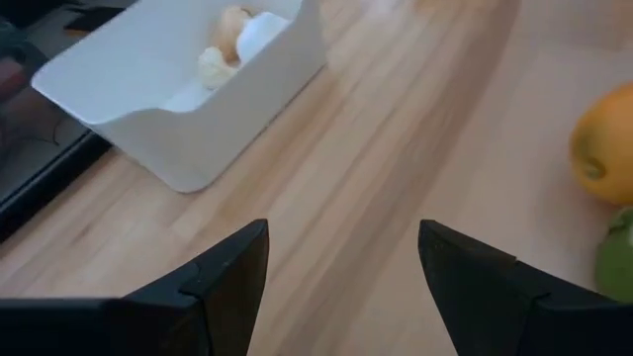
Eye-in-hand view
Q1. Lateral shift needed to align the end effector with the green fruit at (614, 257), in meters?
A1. Around 0.102 m to the right.

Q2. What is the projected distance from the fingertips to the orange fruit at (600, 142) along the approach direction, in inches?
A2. 1.3 in ahead.

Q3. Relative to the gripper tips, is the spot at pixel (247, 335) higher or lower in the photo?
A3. In the photo, the spot at pixel (247, 335) appears lower than the gripper tips.

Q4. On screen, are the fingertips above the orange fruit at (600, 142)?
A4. No.

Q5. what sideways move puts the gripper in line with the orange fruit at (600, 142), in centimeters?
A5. I'd say 10.8 cm to the right.

